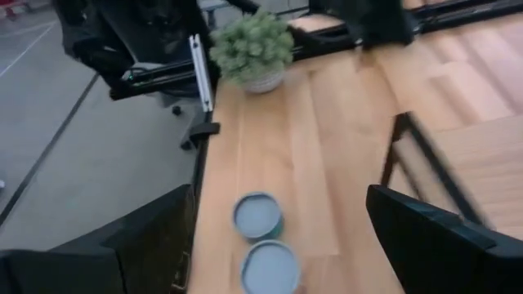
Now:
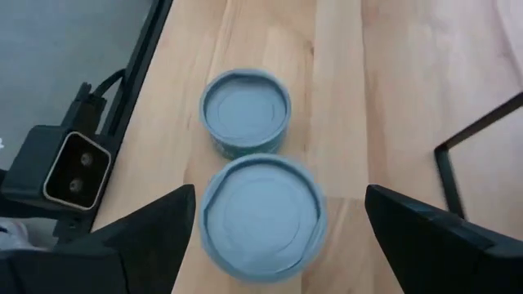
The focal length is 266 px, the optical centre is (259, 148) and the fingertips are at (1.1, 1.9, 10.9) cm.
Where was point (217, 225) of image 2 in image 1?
[249, 284]
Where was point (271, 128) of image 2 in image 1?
[271, 223]
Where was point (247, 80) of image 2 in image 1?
[254, 198]
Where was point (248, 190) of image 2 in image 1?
[261, 263]
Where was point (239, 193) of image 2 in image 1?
[257, 265]
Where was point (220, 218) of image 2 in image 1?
[249, 280]
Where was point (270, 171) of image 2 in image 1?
[272, 249]
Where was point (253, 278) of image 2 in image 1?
out of view
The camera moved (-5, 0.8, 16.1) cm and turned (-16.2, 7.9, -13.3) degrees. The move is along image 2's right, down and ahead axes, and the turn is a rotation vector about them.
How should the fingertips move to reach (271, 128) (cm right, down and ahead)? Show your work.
In image 1: (271, 223)
Lens distortion: small
Corrected for the turn = (271, 223) rotated by (16.2, -7.9, 13.3) degrees = (226, 143)
Disparity in x = 226 - 271 = -45 px
Pixels from centre = 226 - 259 = -33 px
Depth = (focal length * move right - pixels from centre * move ahead) / disparity = (266 * (-5) - (-33) * 16.1) / (-45) = (-1330 - (-531.3)) / (-45) = -798.7 / (-45) = 17.7 cm
Right of the camera = (x - centre x) * depth / focal length = (271 - 259) * 17.7 / 266 = 0.8 cm
Down from the camera = (y - centre y) * depth / focal length = (128 - 148) * 17.7 / 266 = -1.3 cm
Offset = (right, down, depth) - fingertips = (0.8, -1.3, 17.7) - (1.1, 1.9, 10.9) = (-0.3, -3.2, 6.8) cm
Would closing now pinch that exact spot? no
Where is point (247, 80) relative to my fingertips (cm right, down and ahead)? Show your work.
In image 1: (254, 198)
Lens distortion: small
Corrected for the turn = (254, 198) rotated by (16.2, -7.9, 13.3) degrees = (215, 116)
Disparity in y = 116 - 80 = 36 px
Pixels from centre = 116 - 148 = -32 px
Depth = (focal length * move down - pixels from centre * move ahead) / disparity = (266 * 0.8 - (-32) * 16.1) / 36 = (212.8 - (-515.2)) / 36 = 728 / 36 = 20.2 cm
Right of the camera = (x - centre x) * depth / focal length = (247 - 259) * 20.2 / 266 = -0.9 cm
Down from the camera = (y - centre y) * depth / focal length = (80 - 148) * 20.2 / 266 = -5.2 cm
Offset = (right, down, depth) - fingertips = (-0.9, -5.2, 20.2) - (1.1, 1.9, 10.9) = (-2.0, -7.1, 9.3) cm
Would closing now pinch that exact spot? no
